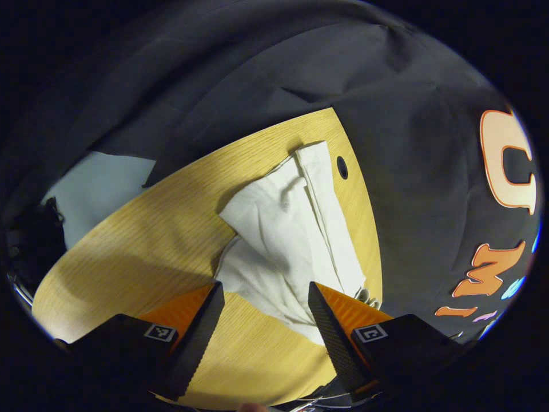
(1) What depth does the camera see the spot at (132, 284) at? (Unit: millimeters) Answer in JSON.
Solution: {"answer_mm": 83}
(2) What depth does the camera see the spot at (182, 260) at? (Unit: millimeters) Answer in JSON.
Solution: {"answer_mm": 116}
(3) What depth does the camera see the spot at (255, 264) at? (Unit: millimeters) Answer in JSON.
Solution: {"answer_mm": 159}
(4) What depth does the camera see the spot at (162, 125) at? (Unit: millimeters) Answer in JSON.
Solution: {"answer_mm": 394}
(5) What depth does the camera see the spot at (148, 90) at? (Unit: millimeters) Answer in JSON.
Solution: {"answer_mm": 234}
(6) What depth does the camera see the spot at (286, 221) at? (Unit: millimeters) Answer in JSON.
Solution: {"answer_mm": 189}
